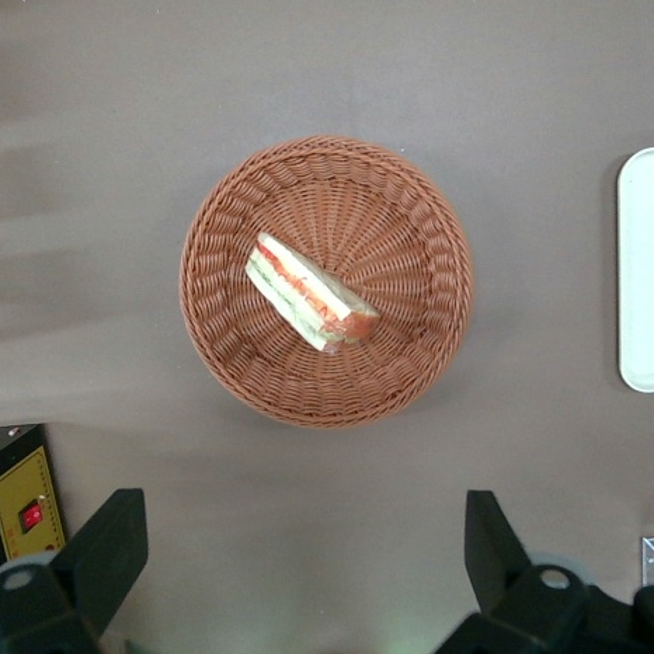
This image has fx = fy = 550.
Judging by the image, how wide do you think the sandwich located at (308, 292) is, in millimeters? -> 58 millimeters
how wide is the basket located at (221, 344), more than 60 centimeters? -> No
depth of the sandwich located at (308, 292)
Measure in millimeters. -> 498 millimeters
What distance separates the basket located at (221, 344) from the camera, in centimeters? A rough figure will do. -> 57 centimeters
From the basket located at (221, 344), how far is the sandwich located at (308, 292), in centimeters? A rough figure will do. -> 13 centimeters
